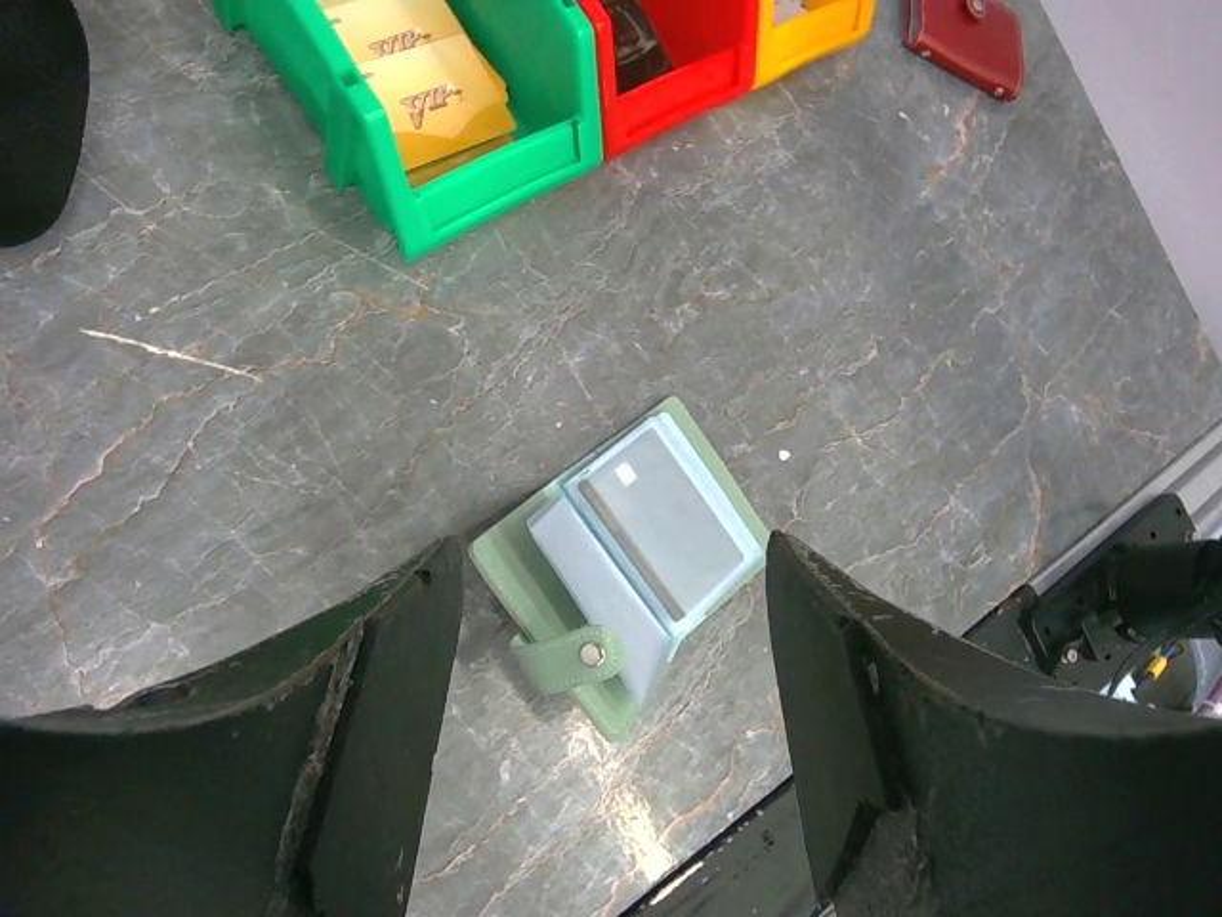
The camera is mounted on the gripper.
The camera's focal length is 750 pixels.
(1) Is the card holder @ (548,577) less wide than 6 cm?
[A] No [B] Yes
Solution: A
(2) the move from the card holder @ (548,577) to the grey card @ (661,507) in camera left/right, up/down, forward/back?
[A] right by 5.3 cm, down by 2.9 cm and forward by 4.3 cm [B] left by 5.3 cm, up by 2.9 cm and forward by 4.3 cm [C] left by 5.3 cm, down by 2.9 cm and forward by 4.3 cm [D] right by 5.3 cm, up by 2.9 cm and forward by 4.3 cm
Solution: D
